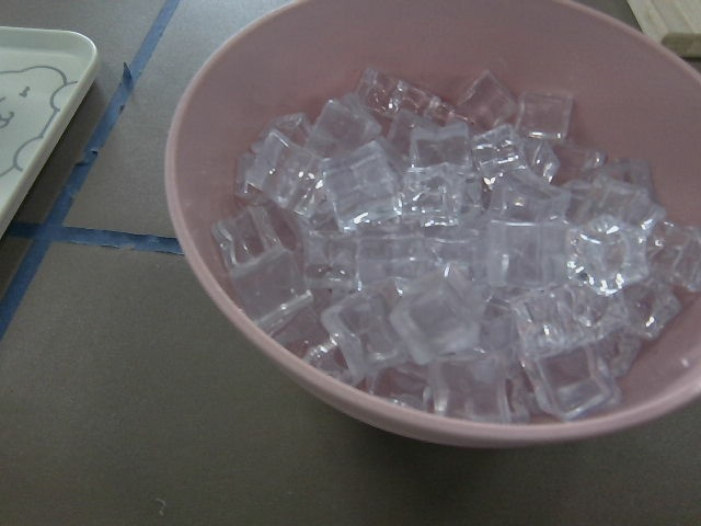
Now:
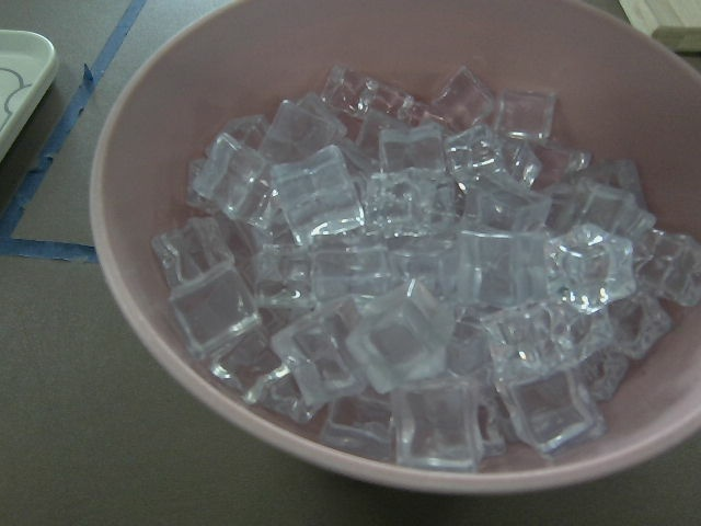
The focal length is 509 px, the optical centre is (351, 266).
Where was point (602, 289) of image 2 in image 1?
[619, 274]
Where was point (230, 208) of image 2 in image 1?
[280, 198]
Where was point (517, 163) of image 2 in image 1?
[538, 161]
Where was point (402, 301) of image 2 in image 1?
[440, 282]
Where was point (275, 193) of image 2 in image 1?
[319, 185]
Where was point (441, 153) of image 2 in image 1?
[469, 151]
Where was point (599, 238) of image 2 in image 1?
[616, 228]
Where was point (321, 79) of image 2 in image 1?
[355, 81]
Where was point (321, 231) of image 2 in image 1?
[363, 220]
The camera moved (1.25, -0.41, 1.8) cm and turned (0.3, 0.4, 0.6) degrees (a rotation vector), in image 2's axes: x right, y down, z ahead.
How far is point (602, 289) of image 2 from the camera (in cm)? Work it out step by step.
Match in image 1: (619, 274)
Lens distortion: small
Corrected for the turn = (619, 274) rotated by (-0.3, -0.4, -0.6) degrees = (615, 274)
Disparity in y = 274 - 289 = -15 px
Pixels from centre = 274 - 266 = 8 px
Depth = (focal length * move down - pixels from centre * move ahead) / disparity = (509 * (-0.41) - 8 * 1.8) / (-15) = (-208.69 - 14.4) / (-15) = -223.09 / (-15) = 14.9 cm
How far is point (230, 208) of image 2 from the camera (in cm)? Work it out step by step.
Match in image 1: (280, 198)
Lens distortion: small
Corrected for the turn = (280, 198) rotated by (-0.3, -0.4, -0.6) degrees = (276, 201)
Disparity in x = 276 - 230 = 46 px
Pixels from centre = 276 - 351 = -75 px
Depth = (focal length * move right - pixels from centre * move ahead) / disparity = (509 * 1.25 - (-75) * 1.8) / 46 = (636.25 - (-135)) / 46 = 771.25 / 46 = 16.8 cm
